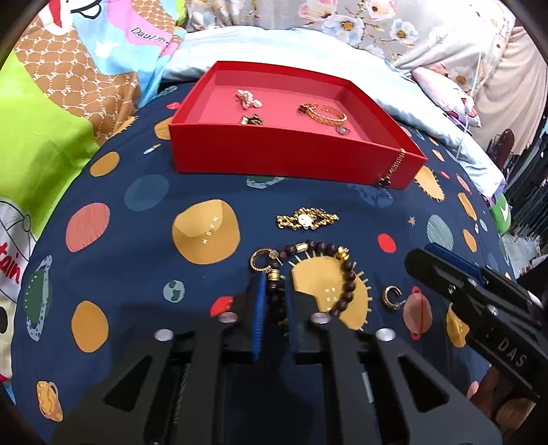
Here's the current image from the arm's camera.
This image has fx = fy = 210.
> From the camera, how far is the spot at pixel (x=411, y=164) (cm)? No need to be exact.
17 cm.
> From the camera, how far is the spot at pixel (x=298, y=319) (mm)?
80 mm.
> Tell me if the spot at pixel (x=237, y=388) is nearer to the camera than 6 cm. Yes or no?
No.
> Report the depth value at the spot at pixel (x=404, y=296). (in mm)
136 mm.
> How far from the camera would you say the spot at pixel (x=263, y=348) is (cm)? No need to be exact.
10 cm.
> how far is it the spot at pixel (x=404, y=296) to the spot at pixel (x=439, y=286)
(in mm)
53 mm.
